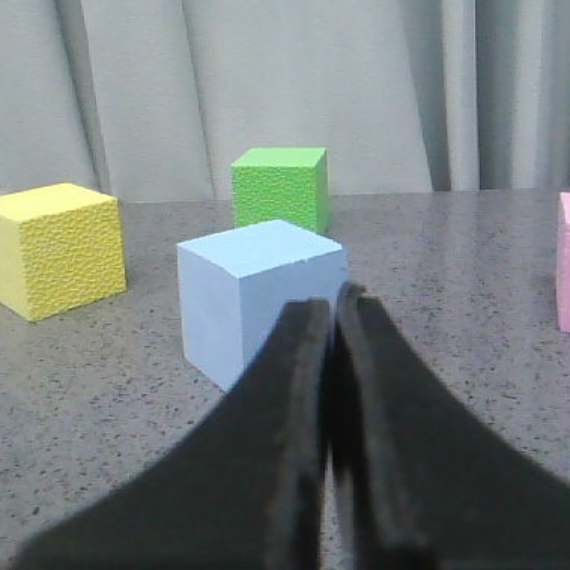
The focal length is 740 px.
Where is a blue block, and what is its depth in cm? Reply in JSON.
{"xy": [259, 300], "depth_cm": 31.9}
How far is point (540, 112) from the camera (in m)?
0.654
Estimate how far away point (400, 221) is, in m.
0.577
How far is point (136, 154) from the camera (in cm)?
64.2
